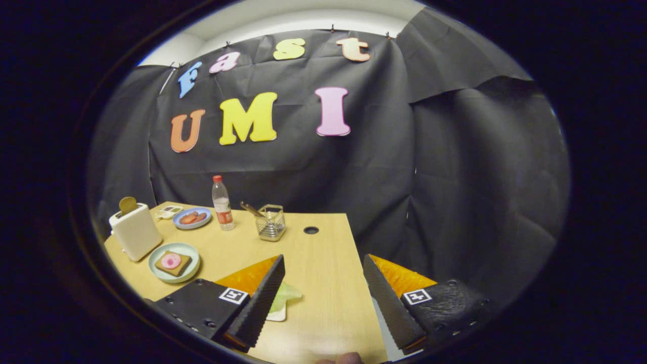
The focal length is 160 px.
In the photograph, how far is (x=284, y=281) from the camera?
0.31 metres

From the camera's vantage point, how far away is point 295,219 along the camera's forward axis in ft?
2.20

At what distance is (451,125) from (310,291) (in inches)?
31.08

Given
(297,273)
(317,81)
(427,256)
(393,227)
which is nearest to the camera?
(297,273)

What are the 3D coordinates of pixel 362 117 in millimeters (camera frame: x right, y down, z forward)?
(176, -402, 758)

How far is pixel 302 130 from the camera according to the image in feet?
2.53

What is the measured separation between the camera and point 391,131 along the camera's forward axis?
0.76 m

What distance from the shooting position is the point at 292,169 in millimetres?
817

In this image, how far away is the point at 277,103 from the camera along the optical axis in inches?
28.93

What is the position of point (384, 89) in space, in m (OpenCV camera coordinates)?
(0.307, -0.600, 0.704)

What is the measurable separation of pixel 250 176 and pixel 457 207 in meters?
0.99

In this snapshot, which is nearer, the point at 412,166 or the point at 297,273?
the point at 297,273

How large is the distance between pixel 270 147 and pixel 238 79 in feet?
1.96

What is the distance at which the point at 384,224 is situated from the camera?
0.87 meters

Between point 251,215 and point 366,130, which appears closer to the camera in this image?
point 251,215

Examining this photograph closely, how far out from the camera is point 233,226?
551 mm

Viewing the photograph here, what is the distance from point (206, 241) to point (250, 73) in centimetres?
103.6

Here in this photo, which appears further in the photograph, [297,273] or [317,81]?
[317,81]

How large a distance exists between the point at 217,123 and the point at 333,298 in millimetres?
1084

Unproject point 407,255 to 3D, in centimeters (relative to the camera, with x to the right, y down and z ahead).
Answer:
(45.8, 46.6, 78.4)

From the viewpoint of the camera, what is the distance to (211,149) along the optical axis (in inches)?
30.14

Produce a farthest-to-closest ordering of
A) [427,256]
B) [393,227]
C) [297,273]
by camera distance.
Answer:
[393,227]
[427,256]
[297,273]

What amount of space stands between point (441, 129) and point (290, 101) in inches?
29.48
